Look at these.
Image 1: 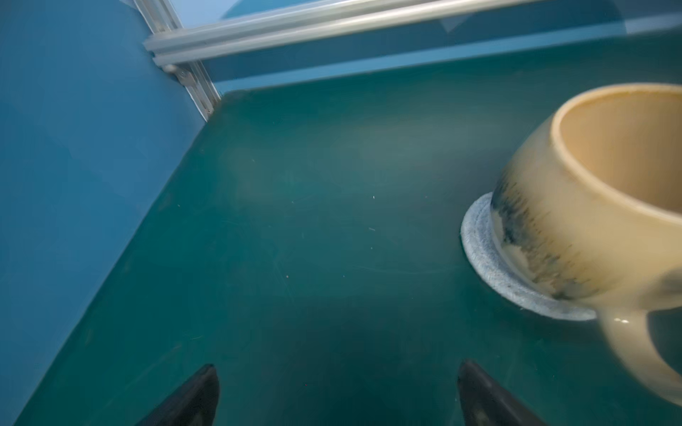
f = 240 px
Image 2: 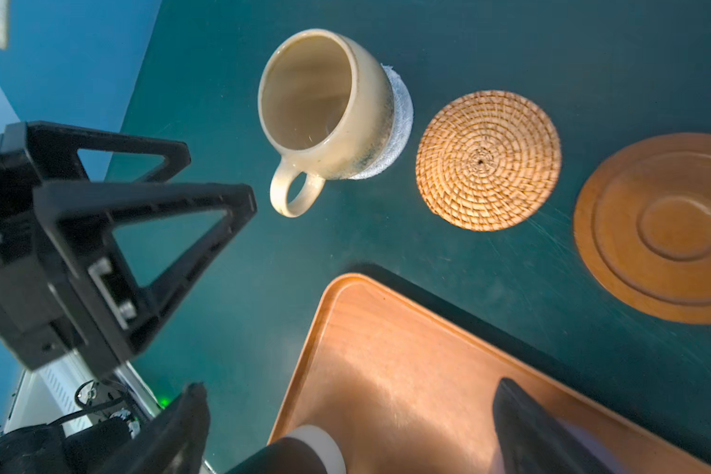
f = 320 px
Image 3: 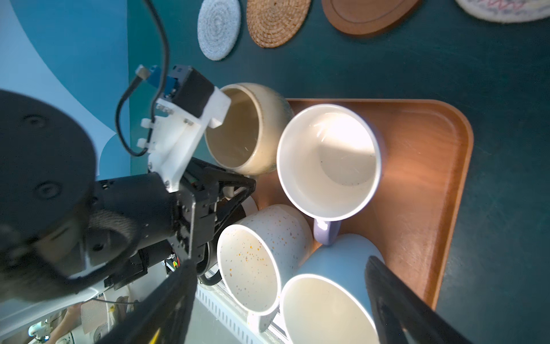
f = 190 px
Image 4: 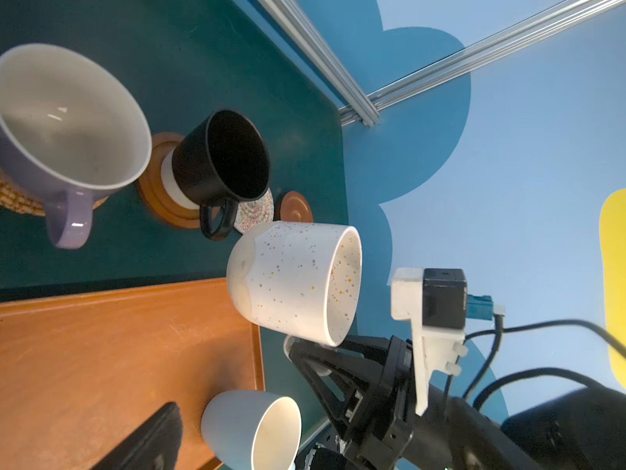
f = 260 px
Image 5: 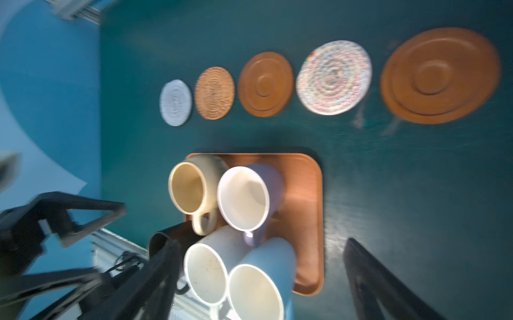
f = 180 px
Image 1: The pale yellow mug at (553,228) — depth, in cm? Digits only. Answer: 10.6
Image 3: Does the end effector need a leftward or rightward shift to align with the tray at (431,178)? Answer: right
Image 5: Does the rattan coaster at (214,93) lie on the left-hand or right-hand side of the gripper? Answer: left
